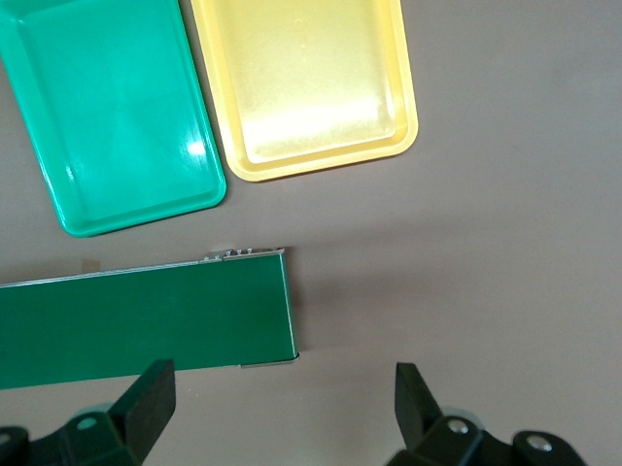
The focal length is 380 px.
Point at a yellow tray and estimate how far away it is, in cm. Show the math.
Location: (311, 86)
Edges: (211, 93), (408, 57)
Size in pixels = sqrt((408 - 211)**2 + (93 - 57)**2) = 200 px
Physical size ~ 26.9 cm
Distance = focal length * physical size / size in pixels = 380 * 26.9 / 200 = 51.1 cm
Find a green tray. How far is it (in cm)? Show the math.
Location: (107, 107)
Edges: (25, 125), (197, 79)
Size in pixels = sqrt((197 - 25)**2 + (125 - 79)**2) = 178 px
Physical size ~ 24.9 cm
Distance = focal length * physical size / size in pixels = 380 * 24.9 / 178 = 53.2 cm
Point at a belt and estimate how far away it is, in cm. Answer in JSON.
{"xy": [136, 324], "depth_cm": 51.5}
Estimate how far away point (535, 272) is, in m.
0.56
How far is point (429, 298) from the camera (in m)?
0.57
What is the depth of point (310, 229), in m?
0.56
